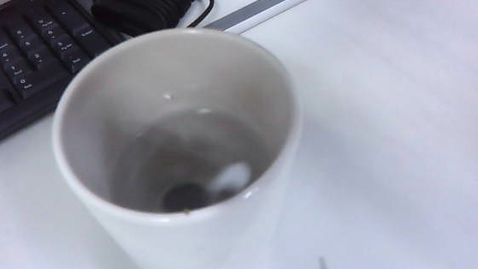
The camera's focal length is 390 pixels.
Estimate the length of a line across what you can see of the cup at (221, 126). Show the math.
Actual size: about 8.3 cm
Opposite edges: (107, 230), (285, 69)
Apparent size = sqrt((285 - 107)^2 + (230 - 69)^2) = 240 px
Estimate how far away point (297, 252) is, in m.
0.224
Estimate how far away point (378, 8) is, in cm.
34.7
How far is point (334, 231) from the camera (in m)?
0.230
